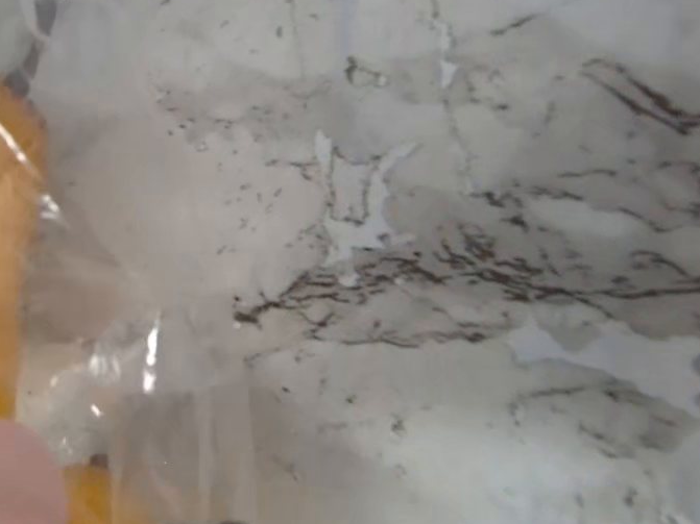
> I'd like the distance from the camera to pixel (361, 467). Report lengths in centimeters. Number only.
15.9
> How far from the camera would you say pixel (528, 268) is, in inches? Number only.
5.9
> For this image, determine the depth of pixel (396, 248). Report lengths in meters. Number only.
0.155
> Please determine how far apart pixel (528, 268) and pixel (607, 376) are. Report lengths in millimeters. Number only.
23
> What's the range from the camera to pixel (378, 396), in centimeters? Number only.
15.7
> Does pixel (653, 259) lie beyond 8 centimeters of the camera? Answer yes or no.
yes
